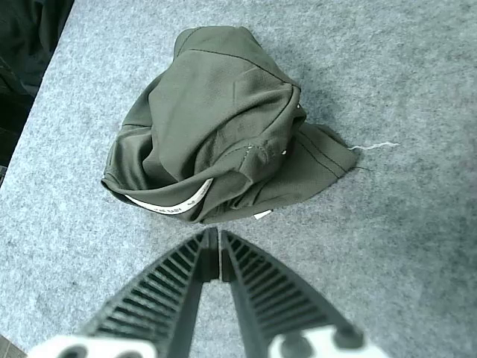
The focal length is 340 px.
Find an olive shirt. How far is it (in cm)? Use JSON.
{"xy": [216, 127], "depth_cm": 19.8}
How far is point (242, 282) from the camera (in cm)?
10.3
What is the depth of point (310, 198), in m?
0.243
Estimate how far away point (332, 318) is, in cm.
8.6
